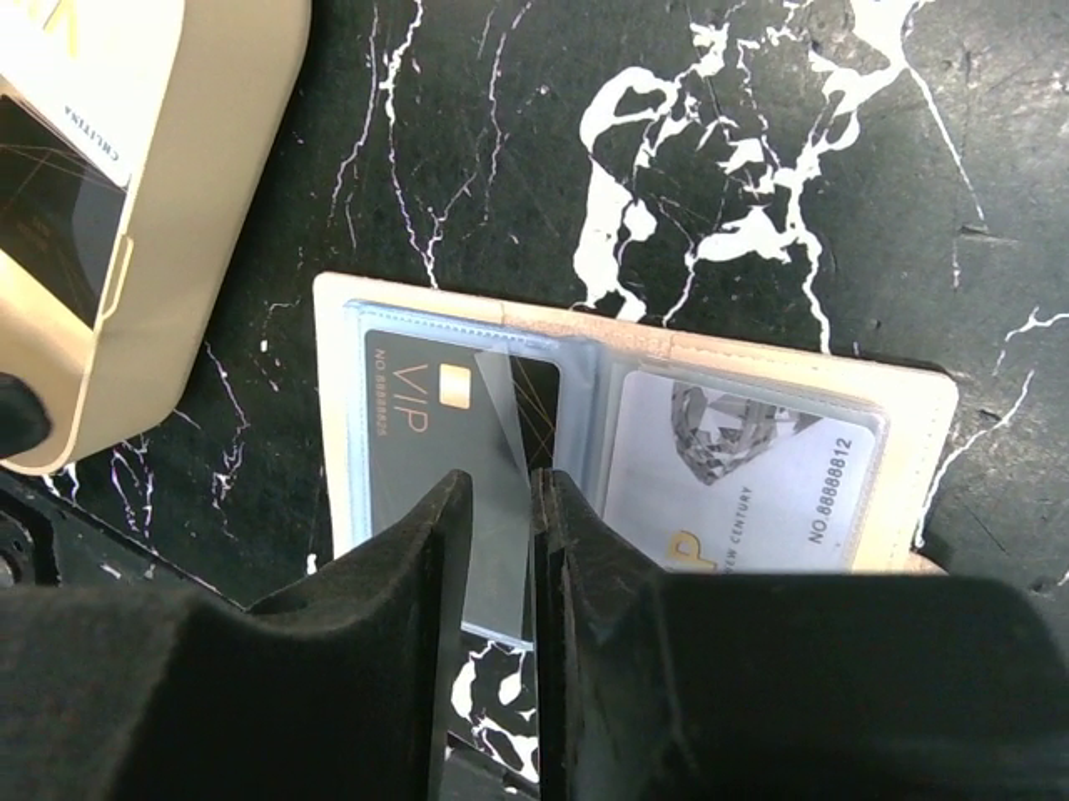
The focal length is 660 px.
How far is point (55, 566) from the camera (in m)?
0.307
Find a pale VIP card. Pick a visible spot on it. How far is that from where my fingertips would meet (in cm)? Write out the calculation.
Where the fingertips would meet: at (499, 480), depth ≈ 14.9 cm
Pale VIP card: at (729, 483), depth ≈ 14.7 cm
Ahead = object depth - fingertip depth = 14.7 - 14.9 = -0.2 cm
Right of the fingertips ≈ 5.1 cm
Down from the fingertips ≈ 0.0 cm
Distance = sqrt(ahead^2 + right^2 + down^2) = sqrt((-0.2)^2 + 5.1^2 + 0.0^2) = 5.1 cm
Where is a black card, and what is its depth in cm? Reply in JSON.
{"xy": [451, 408], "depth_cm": 16.9}
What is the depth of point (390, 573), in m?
0.084
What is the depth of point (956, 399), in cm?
13.2
